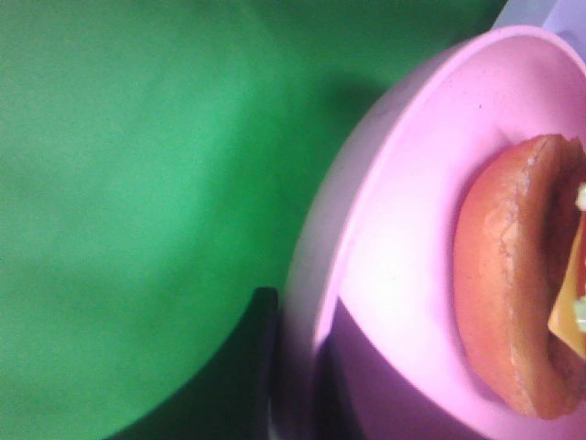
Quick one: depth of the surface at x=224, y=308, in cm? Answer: In camera coordinates, the surface at x=224, y=308 has a depth of 20.7 centimeters.
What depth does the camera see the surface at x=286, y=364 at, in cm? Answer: The camera is separated from the surface at x=286, y=364 by 9.6 centimeters.
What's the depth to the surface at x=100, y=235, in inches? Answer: The surface at x=100, y=235 lies at roughly 6.7 inches from the camera.
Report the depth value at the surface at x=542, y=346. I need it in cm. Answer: In camera coordinates, the surface at x=542, y=346 has a depth of 16.0 centimeters.
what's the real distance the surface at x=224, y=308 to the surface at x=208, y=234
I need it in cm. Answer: The distance from the surface at x=224, y=308 to the surface at x=208, y=234 is 3.7 centimeters.
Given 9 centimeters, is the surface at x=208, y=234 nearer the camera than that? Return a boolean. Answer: False
